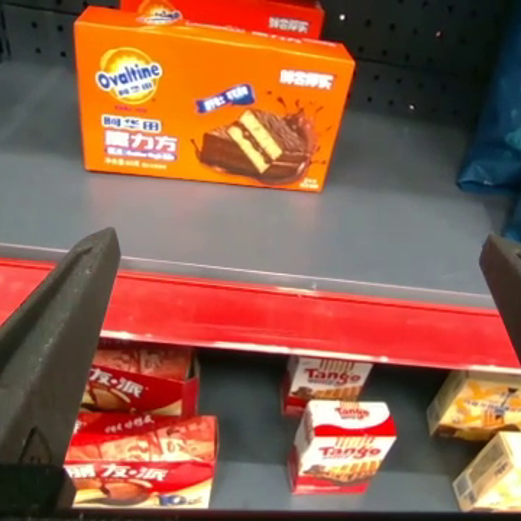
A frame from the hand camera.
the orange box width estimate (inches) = 4.0
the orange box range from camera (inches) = 12.4
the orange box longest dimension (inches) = 6.9
